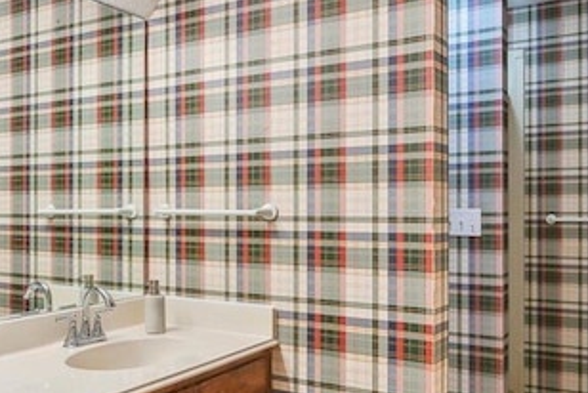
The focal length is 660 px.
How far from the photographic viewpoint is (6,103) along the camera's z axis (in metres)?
1.90

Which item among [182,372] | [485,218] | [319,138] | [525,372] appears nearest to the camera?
[182,372]

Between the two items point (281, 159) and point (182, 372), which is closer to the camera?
point (182, 372)

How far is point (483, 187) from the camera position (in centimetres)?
283

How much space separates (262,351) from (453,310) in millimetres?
1141

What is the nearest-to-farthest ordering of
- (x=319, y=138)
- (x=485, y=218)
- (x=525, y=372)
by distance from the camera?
(x=319, y=138)
(x=485, y=218)
(x=525, y=372)

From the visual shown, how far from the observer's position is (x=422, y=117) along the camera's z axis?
188cm

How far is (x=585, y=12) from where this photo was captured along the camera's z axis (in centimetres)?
387

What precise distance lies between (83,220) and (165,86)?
546 millimetres

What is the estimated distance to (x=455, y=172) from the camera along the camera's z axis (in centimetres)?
290

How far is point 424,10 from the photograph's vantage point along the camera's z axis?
6.18 feet

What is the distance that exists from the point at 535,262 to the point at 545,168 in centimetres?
55

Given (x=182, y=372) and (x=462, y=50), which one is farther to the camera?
(x=462, y=50)

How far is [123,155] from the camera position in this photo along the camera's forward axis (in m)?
2.29

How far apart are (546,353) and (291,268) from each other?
2.48m

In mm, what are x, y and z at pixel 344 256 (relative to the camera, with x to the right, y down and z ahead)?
(147, 181, 1976)

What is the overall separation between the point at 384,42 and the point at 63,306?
127 centimetres

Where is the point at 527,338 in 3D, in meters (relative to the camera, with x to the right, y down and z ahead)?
(1.37, 0.84, 3.98)

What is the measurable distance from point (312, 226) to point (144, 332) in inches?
26.4

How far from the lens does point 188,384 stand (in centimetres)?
168

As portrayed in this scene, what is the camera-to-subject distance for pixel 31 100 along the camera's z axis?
80.3 inches

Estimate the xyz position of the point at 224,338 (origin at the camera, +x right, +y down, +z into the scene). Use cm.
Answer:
(-22, 45, 206)

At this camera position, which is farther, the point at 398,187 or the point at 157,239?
the point at 157,239
